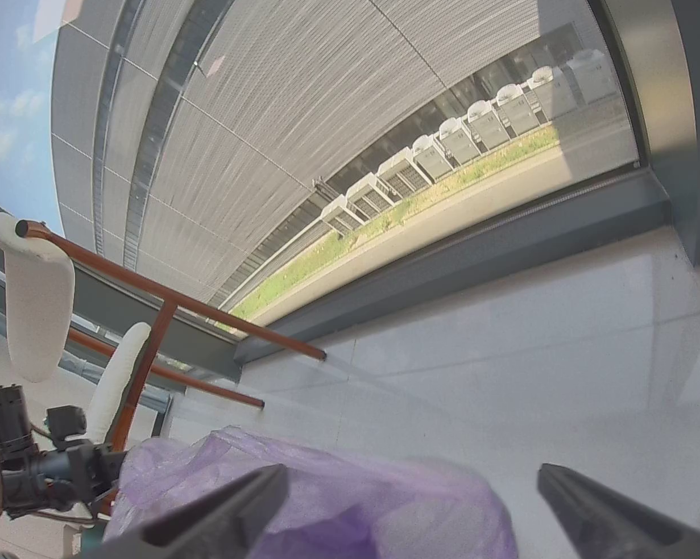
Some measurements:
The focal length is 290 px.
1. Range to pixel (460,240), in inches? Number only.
19.4
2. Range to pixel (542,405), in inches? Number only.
11.4
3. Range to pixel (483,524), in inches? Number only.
10.2
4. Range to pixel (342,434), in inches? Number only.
21.7
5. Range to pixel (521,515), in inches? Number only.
9.3
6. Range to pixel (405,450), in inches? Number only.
16.3
